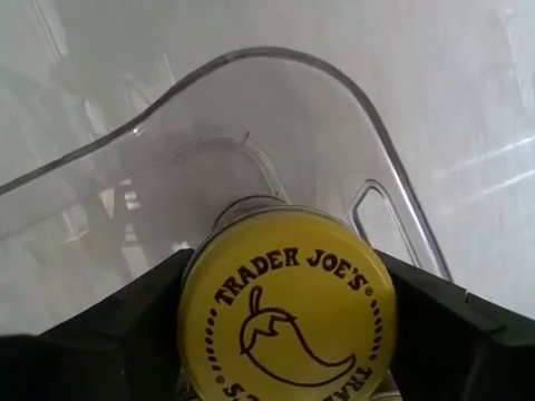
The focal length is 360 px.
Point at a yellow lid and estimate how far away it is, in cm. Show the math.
Location: (287, 310)
Edge pixels: (180, 305), (394, 303)
Apparent size = √((394 − 180)² + (305 − 303)²) = 214 px
Physical size ≈ 4.7 cm
Distance from the camera = focal length × physical size ÷ apparent size = 360 × 4.7 ÷ 214 = 7.9 cm
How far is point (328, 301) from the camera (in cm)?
7.9
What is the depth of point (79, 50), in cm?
18.5
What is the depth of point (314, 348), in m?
0.080
